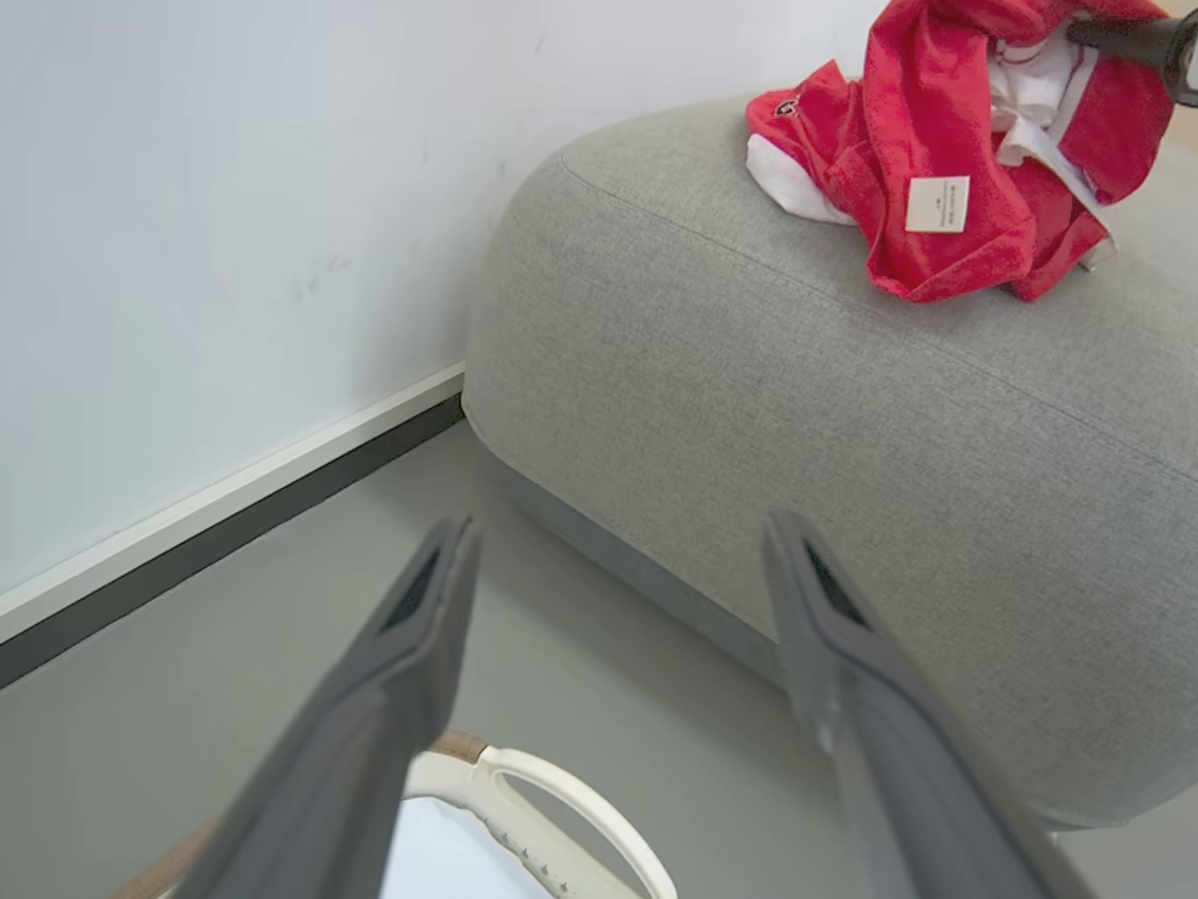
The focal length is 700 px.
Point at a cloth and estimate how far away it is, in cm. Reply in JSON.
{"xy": [982, 100], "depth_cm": 36.1}
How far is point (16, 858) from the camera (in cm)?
38.8
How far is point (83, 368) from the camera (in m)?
0.403
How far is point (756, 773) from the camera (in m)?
0.531
